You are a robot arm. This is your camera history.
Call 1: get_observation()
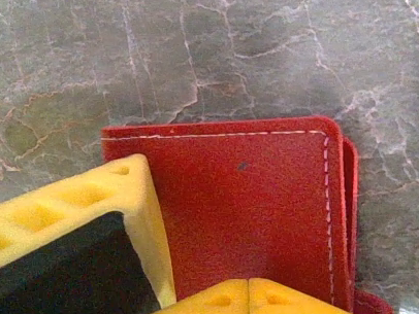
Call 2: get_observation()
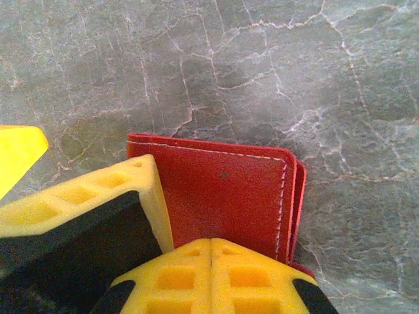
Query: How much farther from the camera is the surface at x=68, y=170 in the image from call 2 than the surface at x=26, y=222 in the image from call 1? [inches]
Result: 3.0 inches
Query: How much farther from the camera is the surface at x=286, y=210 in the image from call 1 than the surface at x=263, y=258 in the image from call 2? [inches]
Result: 1.1 inches
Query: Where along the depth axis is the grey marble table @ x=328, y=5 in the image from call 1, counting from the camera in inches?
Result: 3.6 inches
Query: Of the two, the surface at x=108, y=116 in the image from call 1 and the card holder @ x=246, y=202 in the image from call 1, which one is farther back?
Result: The surface at x=108, y=116 in the image from call 1
